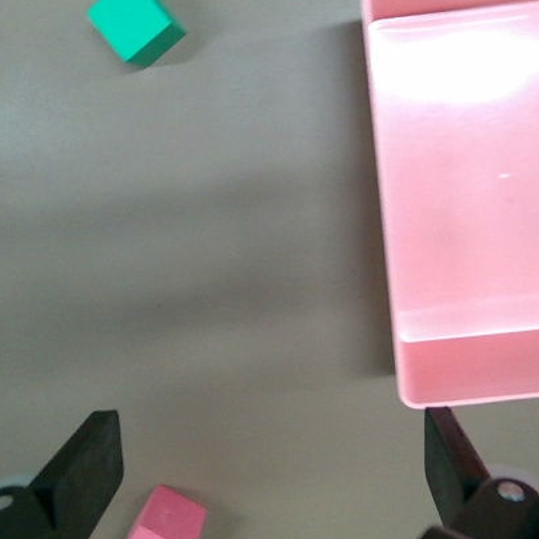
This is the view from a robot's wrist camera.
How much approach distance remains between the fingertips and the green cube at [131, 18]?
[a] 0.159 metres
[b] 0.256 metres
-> [b]
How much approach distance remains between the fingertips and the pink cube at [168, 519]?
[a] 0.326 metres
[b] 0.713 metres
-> [a]
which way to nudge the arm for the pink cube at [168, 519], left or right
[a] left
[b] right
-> [a]
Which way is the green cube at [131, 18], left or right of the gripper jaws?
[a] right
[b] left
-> [b]
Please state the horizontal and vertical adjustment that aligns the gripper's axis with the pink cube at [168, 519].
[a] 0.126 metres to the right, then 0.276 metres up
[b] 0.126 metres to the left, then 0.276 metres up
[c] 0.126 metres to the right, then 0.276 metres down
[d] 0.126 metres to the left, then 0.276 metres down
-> [d]
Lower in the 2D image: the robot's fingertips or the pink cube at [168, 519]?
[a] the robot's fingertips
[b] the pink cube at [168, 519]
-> [b]
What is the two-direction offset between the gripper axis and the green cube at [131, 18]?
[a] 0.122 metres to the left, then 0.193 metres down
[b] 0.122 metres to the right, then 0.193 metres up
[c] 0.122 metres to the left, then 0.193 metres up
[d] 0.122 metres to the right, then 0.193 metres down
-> [c]
